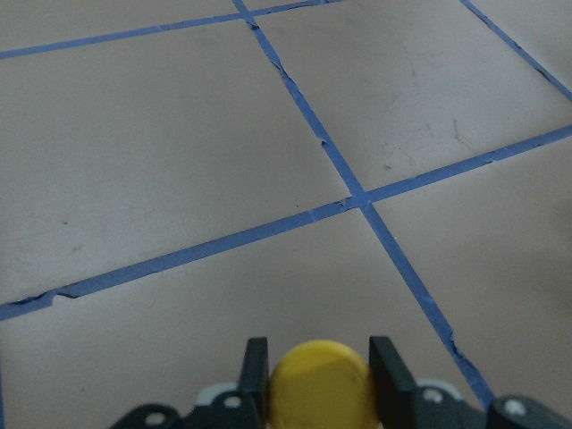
So how far away from us is the point at <543, 327> in this picture? In cm, please. Just the number. 25.2
The point at <509, 61> closer than 20cm to the lens? Reply YES or NO. NO.
Measure the point at <399, 260> to the point at <7, 406>, straight line. In cm, please. Just the number. 23.3
How far away does the point at <441, 130> sit from the point where this was shot? In cm, please. Just the number. 34.1
Compute the depth of the point at <7, 406> in camera coordinates. In cm, please. Just the number. 20.8
Estimate how far from the lens the point at <302, 121> is. In cm, please. Just the number. 33.4
Give the depth of the point at <270, 45> relative to the camera. In cm, please. Just the number. 38.7
Estimate the real-world distance between the point at <441, 130> and the point at <270, 45>. In cm, please. Just the number. 17.4
